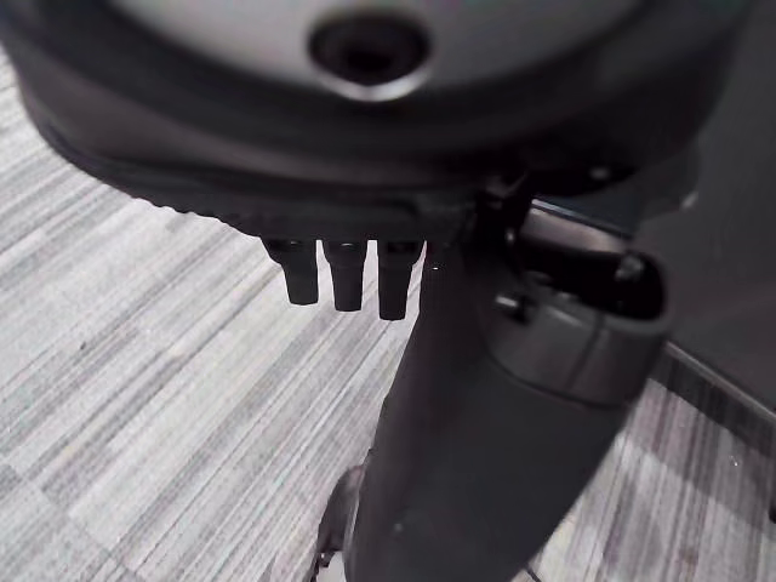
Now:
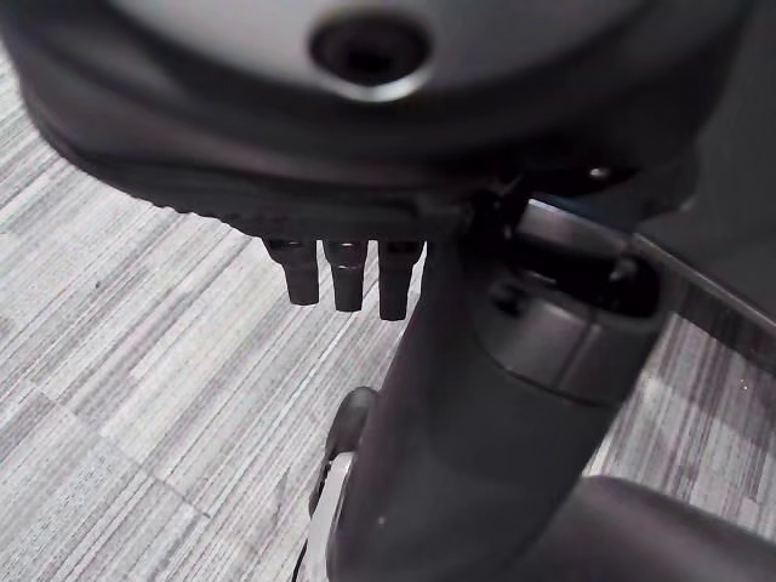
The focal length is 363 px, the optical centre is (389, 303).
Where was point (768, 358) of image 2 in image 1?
[753, 434]
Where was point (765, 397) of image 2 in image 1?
[760, 473]
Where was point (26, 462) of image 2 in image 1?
out of view
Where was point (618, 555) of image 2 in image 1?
out of view
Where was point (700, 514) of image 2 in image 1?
out of view
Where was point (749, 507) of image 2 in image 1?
out of view
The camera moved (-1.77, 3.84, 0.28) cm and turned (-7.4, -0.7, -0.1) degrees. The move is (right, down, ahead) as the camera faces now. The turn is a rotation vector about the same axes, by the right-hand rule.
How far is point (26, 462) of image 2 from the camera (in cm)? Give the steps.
In image 1: out of view, so can't triangulate
Estimated depth: about 65.4 cm
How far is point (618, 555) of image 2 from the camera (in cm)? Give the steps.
In image 1: out of view, so can't triangulate
Estimated depth: about 49.9 cm
